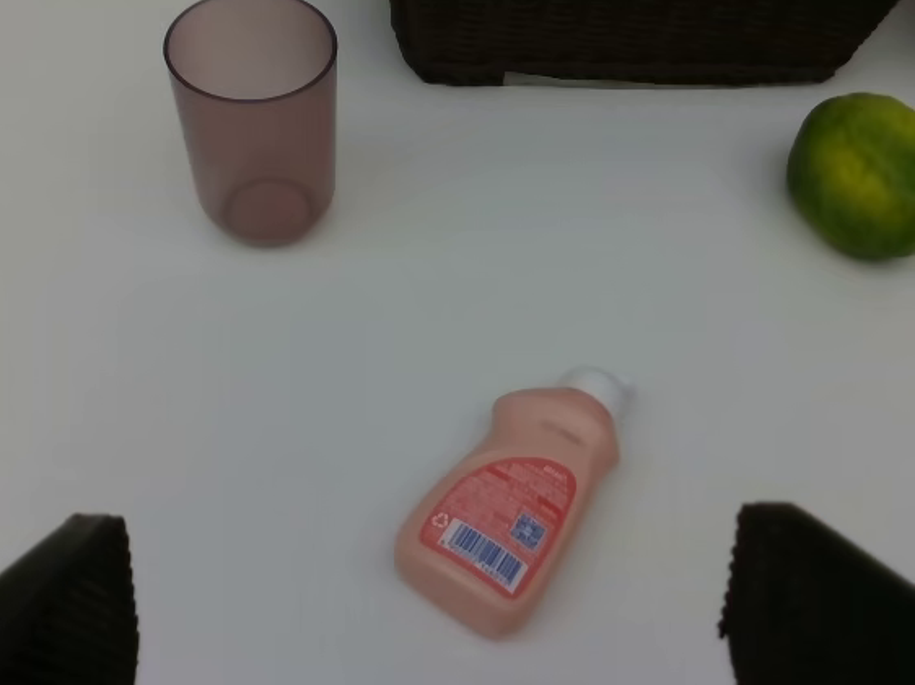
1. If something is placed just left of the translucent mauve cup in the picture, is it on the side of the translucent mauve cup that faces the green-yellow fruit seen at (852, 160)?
no
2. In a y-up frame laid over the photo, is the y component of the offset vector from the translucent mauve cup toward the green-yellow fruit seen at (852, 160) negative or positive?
negative
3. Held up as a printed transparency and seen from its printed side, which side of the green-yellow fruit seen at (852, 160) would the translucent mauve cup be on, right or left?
left
